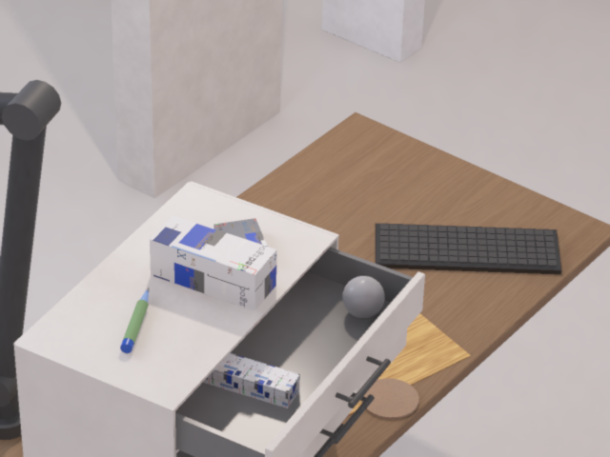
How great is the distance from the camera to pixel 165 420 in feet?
9.436

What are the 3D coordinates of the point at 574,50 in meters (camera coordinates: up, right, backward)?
(0.549, 0.832, -6.142)

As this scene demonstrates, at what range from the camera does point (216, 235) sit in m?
3.072

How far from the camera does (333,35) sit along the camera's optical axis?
243.34 inches

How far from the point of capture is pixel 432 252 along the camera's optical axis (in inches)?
151.24

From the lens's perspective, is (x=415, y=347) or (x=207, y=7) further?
(x=207, y=7)

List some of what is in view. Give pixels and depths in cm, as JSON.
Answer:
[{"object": "keyboard", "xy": [467, 248], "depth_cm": 385.9}, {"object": "coaster", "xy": [392, 399], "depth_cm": 351.6}]

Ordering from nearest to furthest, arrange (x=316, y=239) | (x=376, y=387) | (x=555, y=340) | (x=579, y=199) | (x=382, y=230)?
(x=316, y=239) < (x=376, y=387) < (x=382, y=230) < (x=555, y=340) < (x=579, y=199)

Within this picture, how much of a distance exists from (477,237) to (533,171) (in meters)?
1.767

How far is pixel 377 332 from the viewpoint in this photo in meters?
3.031

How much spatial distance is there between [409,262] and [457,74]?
227.5 centimetres

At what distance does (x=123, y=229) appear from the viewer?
535.7cm

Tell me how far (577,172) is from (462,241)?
1817mm

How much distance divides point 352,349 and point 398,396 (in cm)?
55.8

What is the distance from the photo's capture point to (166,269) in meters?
3.081

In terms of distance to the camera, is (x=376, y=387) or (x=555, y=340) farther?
(x=555, y=340)

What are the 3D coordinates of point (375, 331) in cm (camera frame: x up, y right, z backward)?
(-15.7, 10.6, -302.0)

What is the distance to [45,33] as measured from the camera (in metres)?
6.150
